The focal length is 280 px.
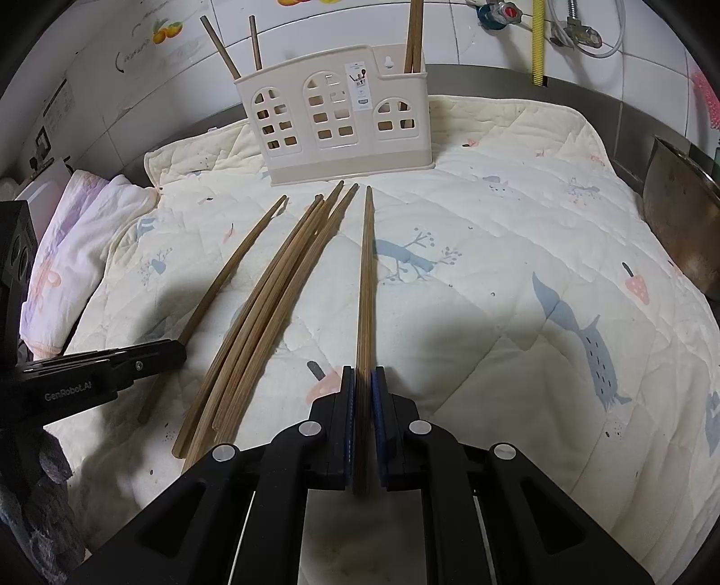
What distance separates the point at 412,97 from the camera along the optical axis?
8.09 inches

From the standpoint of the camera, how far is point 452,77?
26.5 centimetres

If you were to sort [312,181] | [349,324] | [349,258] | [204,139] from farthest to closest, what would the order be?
[204,139]
[312,181]
[349,258]
[349,324]

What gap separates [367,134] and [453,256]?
163 millimetres

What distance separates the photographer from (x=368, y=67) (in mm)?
182

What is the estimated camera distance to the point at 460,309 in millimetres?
143

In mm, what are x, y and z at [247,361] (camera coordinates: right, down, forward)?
(-62, 31, 142)

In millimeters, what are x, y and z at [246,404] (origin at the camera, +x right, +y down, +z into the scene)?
(-58, 51, 129)

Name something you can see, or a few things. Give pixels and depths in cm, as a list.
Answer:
- quilted mat [517,251]: 16.3 cm

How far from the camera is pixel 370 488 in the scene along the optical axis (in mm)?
94

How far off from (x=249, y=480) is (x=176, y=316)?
17.3cm

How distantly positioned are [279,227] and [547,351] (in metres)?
0.225

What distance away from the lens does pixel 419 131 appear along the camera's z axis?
9.25 inches

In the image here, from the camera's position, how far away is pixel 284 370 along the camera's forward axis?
140 millimetres

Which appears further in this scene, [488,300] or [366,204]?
[366,204]

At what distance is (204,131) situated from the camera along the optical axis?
329mm

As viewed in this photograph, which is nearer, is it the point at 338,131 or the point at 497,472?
the point at 497,472

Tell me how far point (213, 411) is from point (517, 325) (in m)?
0.166
